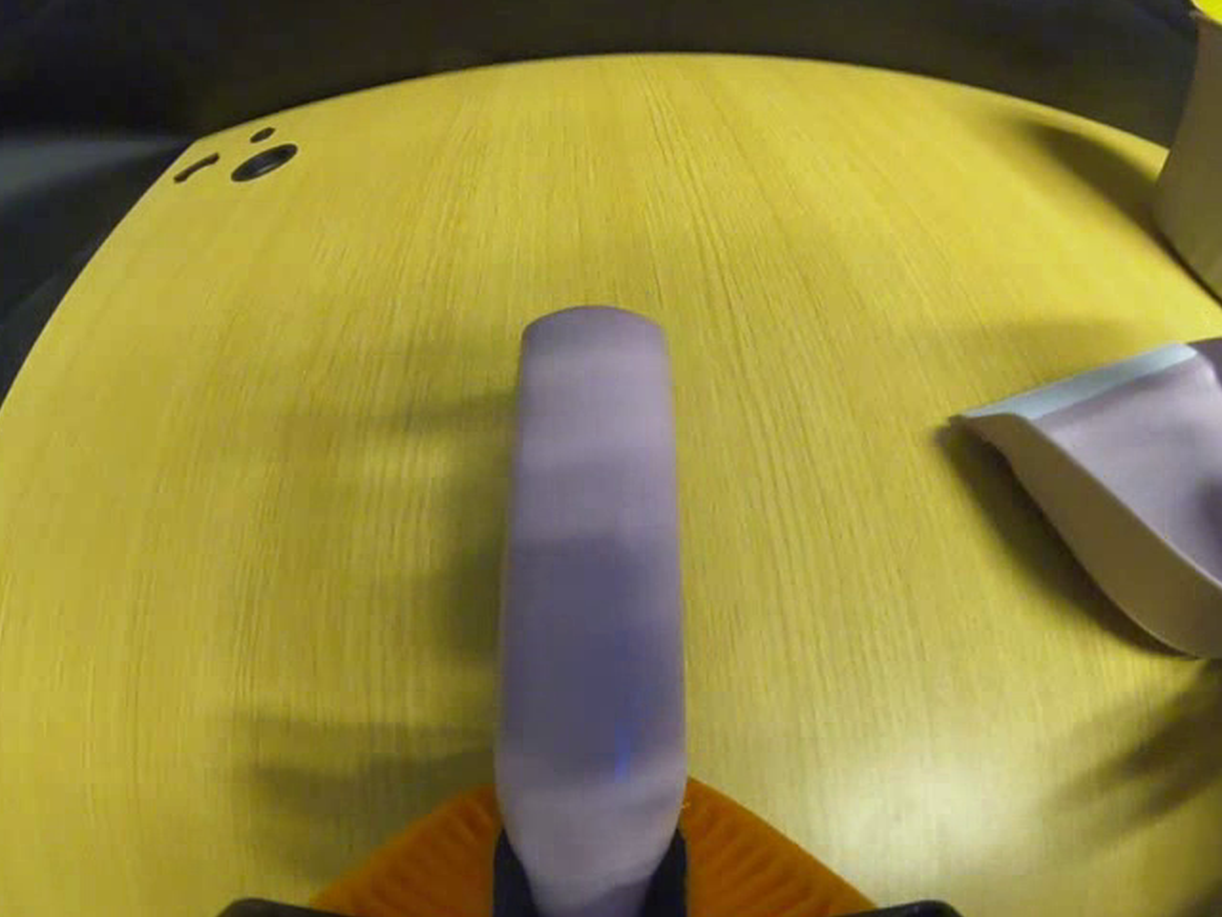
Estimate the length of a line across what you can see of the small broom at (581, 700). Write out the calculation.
Actual span ~ 3.6 cm
Opposite edges: (499, 700), (684, 700)
Span in pixels = 684 - 499 = 185 px
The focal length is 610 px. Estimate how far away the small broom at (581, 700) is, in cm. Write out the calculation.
Distance from the camera = focal length * actual span / span in pixels = 610 * 3.6 / 185 = 11.9 cm
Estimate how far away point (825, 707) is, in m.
0.180
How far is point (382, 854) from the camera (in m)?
0.096
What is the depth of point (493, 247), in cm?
27.2
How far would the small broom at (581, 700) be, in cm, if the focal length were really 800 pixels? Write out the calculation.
Distance from the camera = focal length * actual span / span in pixels = 800 * 3.6 / 185 = 15.6 cm
